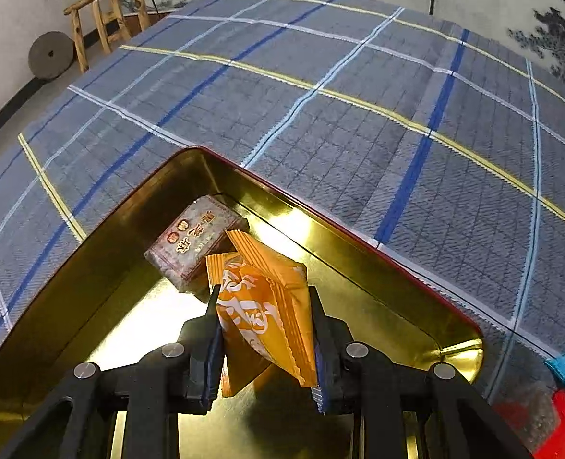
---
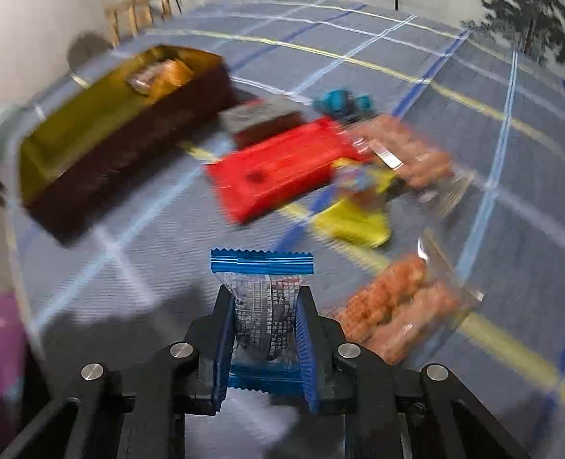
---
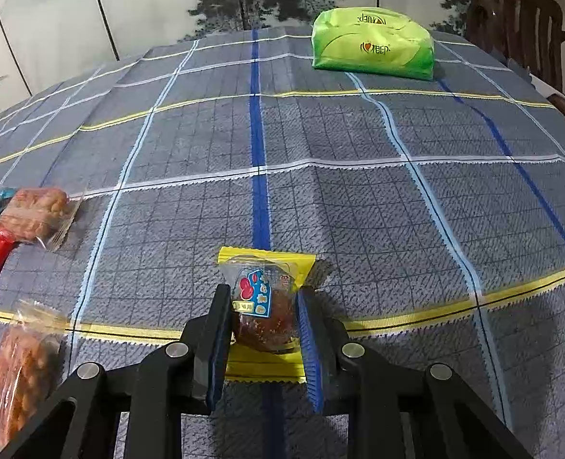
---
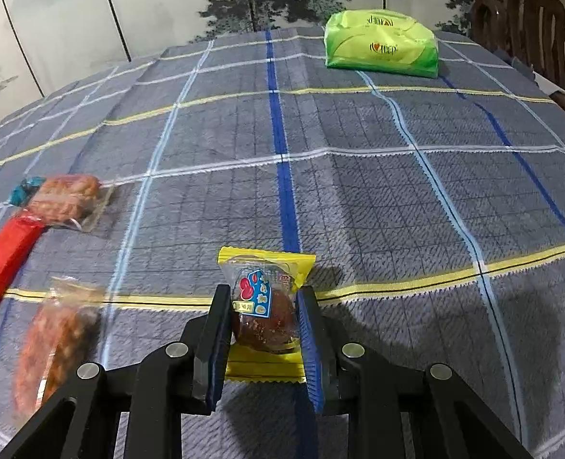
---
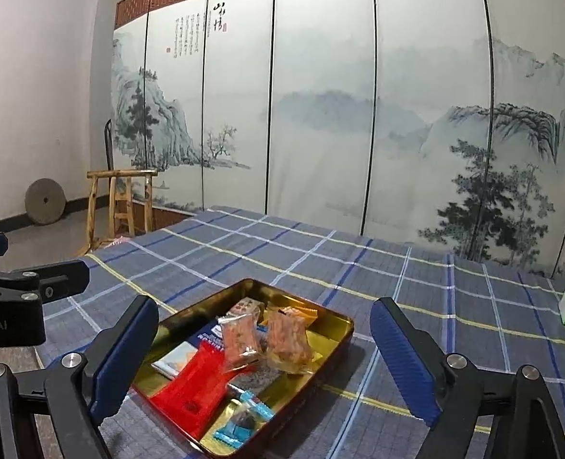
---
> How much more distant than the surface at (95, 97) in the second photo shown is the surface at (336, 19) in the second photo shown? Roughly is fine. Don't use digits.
Eleven centimetres
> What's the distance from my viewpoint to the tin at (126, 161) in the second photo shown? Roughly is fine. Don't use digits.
Twenty-three centimetres
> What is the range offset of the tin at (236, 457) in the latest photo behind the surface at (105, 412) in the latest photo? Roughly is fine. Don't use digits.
Eleven centimetres
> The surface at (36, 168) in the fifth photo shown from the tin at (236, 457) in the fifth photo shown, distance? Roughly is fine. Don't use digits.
Three hundred thirty-two centimetres
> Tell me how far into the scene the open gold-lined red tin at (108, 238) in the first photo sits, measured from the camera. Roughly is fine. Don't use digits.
Fourteen centimetres
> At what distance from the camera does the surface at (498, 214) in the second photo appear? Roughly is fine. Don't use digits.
Eighteen centimetres
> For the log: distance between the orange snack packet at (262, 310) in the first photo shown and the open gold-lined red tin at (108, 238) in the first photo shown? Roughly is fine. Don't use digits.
Ten centimetres
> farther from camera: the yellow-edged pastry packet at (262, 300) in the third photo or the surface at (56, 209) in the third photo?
The surface at (56, 209) in the third photo
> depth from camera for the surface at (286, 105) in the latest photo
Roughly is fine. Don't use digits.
One hundred thirty-one centimetres
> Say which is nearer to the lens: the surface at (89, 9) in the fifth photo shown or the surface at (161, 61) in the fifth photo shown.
The surface at (161, 61) in the fifth photo shown
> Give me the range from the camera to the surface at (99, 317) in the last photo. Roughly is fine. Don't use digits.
Thirty-seven centimetres
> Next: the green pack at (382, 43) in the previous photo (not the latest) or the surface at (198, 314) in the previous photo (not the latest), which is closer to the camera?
The surface at (198, 314) in the previous photo (not the latest)
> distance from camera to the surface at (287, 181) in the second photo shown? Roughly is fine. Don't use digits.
Twenty centimetres
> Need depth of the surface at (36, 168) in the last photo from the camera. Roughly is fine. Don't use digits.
Two hundred twenty-two centimetres
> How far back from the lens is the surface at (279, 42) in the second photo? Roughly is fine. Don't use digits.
Thirty-seven centimetres
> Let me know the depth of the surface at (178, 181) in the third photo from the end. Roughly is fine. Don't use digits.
Nineteen centimetres
